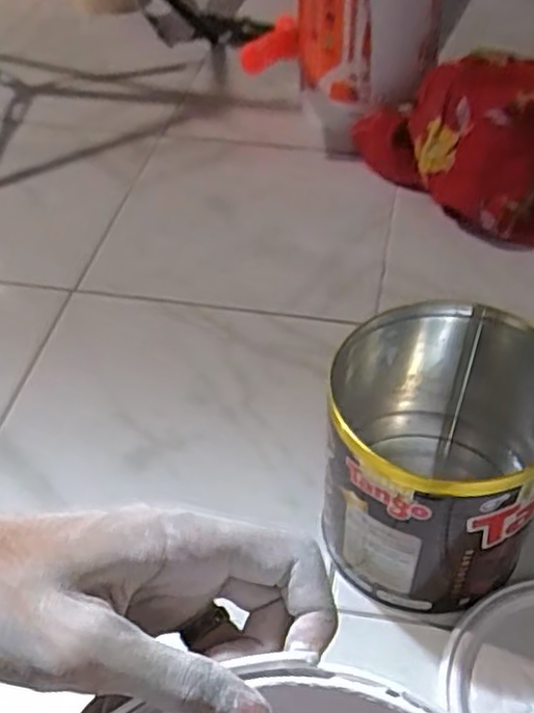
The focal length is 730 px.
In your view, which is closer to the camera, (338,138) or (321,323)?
(321,323)

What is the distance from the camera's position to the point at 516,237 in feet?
2.608

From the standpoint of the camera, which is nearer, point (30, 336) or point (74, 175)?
point (30, 336)

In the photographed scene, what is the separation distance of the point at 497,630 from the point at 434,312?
0.719 ft

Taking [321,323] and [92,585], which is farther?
[321,323]

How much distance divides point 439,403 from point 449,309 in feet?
0.288

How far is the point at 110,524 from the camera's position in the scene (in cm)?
22.8

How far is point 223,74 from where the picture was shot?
108.6 cm

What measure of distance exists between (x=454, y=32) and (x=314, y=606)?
1.342m

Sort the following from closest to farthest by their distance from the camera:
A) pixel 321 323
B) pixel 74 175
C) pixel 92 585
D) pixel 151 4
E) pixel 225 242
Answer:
1. pixel 92 585
2. pixel 321 323
3. pixel 225 242
4. pixel 74 175
5. pixel 151 4

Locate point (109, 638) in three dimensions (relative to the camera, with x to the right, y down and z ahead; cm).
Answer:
(-4.6, 8.1, 20.2)

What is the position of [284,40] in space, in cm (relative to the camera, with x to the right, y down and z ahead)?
(2.4, -39.5, 100.8)

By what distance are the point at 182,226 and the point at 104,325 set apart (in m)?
0.182

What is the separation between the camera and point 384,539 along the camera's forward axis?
0.433 meters

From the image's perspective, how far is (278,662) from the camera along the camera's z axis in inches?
8.91

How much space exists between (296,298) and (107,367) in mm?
192

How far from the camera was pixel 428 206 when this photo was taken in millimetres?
836

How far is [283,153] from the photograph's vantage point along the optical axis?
940 millimetres

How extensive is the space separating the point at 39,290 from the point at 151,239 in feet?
0.446

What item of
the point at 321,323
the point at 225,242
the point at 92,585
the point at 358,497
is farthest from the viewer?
the point at 225,242

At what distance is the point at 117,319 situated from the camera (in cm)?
72.0

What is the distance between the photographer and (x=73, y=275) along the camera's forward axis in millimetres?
777

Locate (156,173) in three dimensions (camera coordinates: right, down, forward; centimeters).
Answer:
(-13.0, -21.1, 91.8)
